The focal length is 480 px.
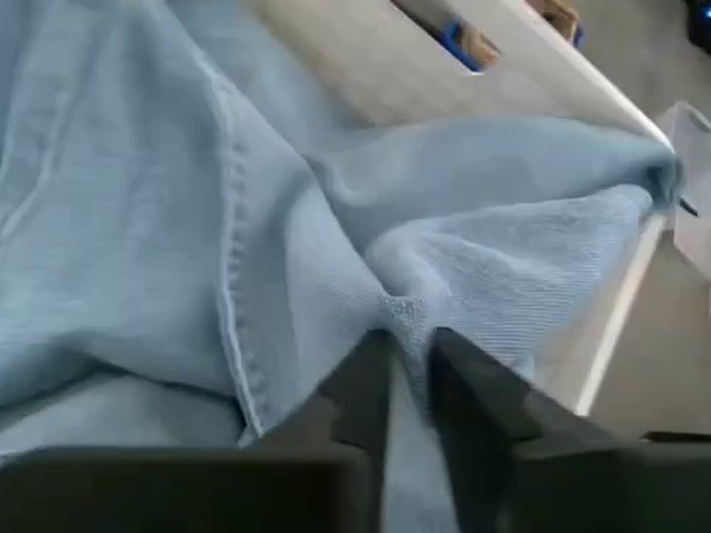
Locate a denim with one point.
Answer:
(177, 222)

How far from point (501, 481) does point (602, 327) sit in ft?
0.618

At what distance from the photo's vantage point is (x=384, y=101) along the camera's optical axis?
0.328m

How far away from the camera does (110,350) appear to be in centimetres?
16.0

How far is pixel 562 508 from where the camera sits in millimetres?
48

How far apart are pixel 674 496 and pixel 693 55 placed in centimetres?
375.2

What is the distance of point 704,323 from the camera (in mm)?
2092

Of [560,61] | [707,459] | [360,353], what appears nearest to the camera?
[707,459]

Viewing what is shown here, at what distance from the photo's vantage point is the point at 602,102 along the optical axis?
0.252 m

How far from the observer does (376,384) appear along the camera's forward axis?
0.253ft

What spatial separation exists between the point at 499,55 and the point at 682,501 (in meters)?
0.272

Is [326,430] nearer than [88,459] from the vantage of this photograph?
No

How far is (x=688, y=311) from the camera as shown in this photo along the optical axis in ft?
6.770

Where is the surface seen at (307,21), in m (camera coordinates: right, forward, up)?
(-0.031, 0.313, 0.160)

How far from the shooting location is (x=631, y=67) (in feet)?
8.359

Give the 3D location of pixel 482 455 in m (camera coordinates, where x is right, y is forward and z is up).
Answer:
(0.018, 0.069, -0.028)

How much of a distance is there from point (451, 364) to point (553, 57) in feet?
0.757

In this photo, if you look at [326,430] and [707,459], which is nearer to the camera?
[707,459]
